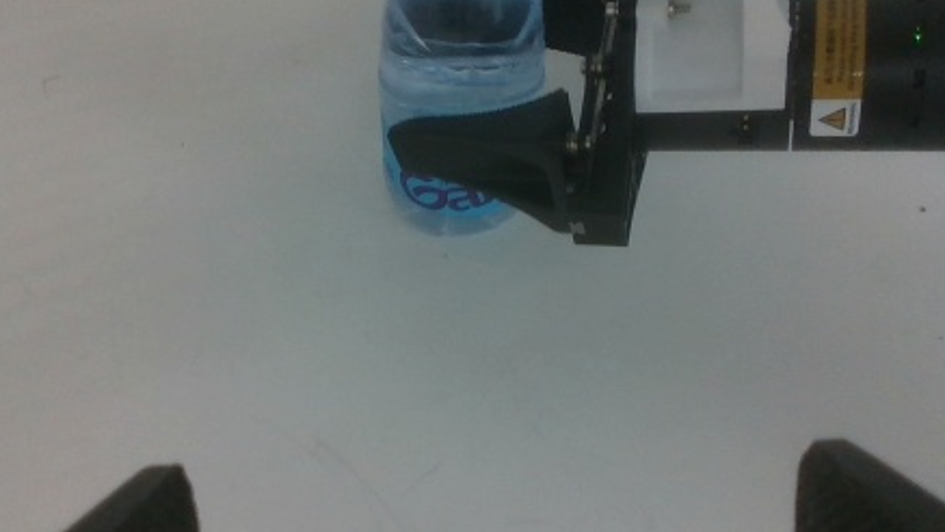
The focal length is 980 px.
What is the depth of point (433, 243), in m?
0.45
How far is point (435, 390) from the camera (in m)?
0.41
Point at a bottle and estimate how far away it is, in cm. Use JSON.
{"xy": [463, 9], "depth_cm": 33.3}
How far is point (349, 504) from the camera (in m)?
0.37
